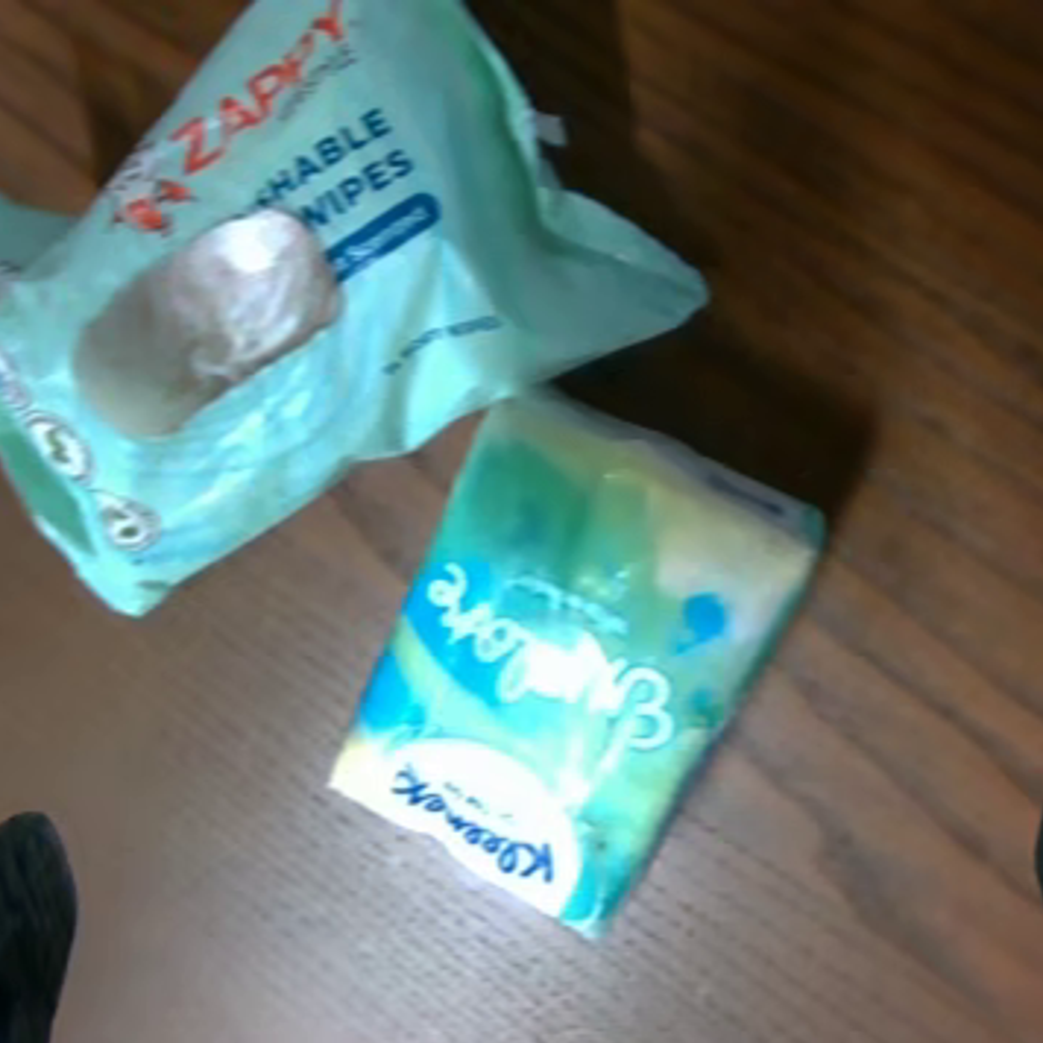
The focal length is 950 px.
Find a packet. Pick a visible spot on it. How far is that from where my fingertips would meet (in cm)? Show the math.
Where the fingertips would meet: pixel (525, 871), depth ≈ 9.5 cm
Packet: pixel (610, 581), depth ≈ 13.5 cm
Forward = object depth − fingertip depth = 13.5 − 9.5 = 4.0 cm
Right of the fingertips ≈ 1.2 cm
Down from the fingertips ≈ -2.7 cm
Distance = √(forward² + right² + down²) = √(4.0² + 1.2² + (-2.7)²) = 5.0 cm
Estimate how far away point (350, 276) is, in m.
0.129
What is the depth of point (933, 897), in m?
0.158
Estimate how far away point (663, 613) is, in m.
0.134
